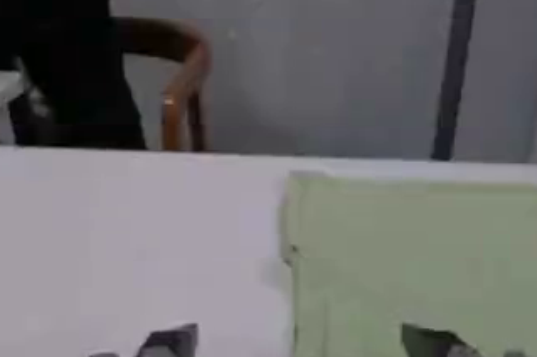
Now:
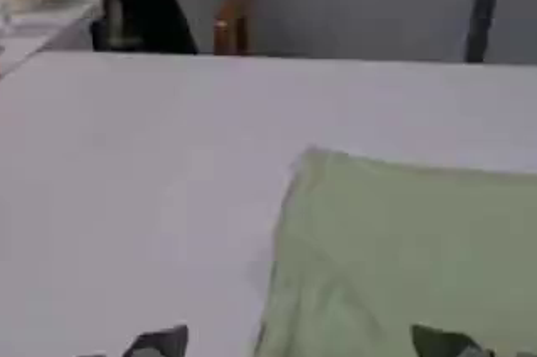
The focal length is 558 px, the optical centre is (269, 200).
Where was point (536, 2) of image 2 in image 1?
[502, 78]
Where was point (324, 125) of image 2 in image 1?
[280, 258]
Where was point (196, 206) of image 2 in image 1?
out of view
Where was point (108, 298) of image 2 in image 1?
out of view
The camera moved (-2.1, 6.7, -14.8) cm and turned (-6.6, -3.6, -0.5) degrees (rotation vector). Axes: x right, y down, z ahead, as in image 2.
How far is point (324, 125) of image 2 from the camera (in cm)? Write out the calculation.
Same point in image 1: (280, 258)
Lens distortion: small
With the camera's turn undone = (280, 258) rotated by (6.6, 3.6, 0.5) degrees = (315, 194)
Disparity in y = 194 - 125 = 69 px
Pixels from centre = 194 - 200 = -6 px
Depth = (focal length · move down - pixels from centre · move ahead) / disparity = (558 · 6.7 - (-6) · (-14.8)) / 69 = (3738.6 - 88.8) / 69 = 3649.8 / 69 = 52.9 cm
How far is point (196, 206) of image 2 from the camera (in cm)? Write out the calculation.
Same point in image 1: out of view, so can't triangulate
Depth ≈ 41.9 cm
